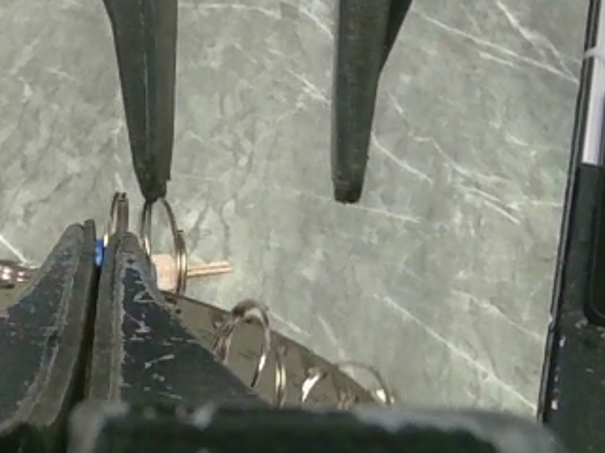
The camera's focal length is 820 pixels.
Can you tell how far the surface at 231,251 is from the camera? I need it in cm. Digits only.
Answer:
48.9
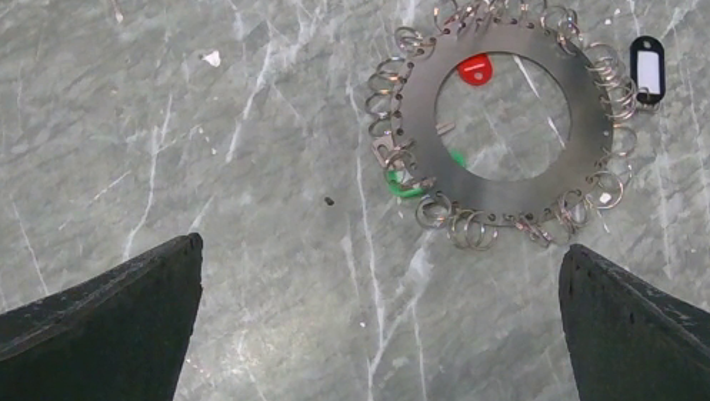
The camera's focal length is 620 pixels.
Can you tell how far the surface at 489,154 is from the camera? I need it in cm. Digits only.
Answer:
37.5
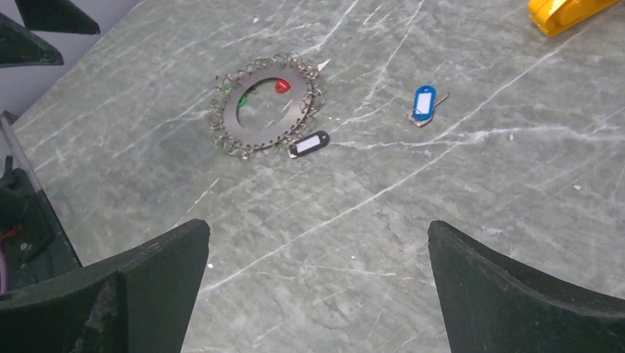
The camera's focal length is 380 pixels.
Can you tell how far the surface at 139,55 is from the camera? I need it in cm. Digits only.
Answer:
70.5
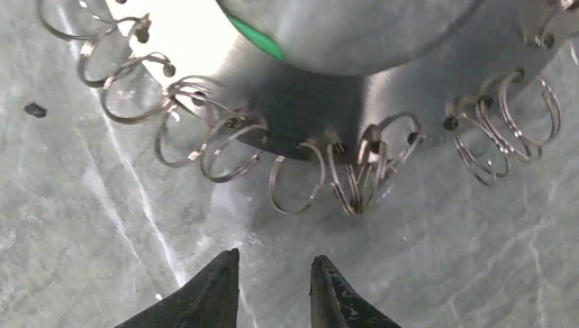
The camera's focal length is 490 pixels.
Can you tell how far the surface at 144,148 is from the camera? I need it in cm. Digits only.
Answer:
15.7
